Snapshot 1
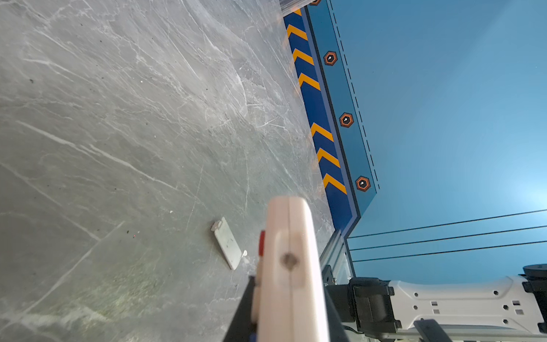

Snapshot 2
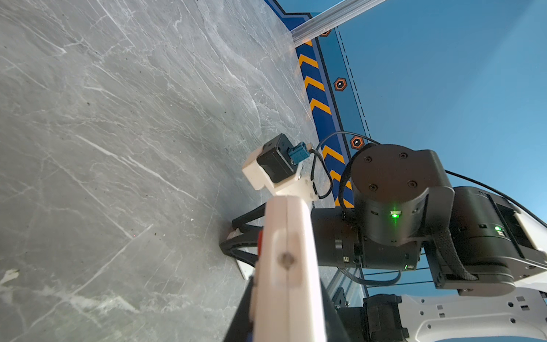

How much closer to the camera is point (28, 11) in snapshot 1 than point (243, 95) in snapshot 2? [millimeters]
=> 260
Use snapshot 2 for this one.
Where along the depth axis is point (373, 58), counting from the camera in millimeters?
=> 765
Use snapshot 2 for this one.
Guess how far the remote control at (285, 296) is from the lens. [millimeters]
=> 60
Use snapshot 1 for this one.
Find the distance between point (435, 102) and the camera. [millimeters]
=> 661
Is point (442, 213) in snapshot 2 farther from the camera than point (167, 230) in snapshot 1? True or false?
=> false
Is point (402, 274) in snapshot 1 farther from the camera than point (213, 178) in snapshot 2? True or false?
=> true
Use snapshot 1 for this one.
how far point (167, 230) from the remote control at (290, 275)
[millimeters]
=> 207
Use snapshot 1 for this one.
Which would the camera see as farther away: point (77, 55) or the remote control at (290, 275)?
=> point (77, 55)
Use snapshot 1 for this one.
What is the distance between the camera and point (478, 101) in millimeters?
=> 618
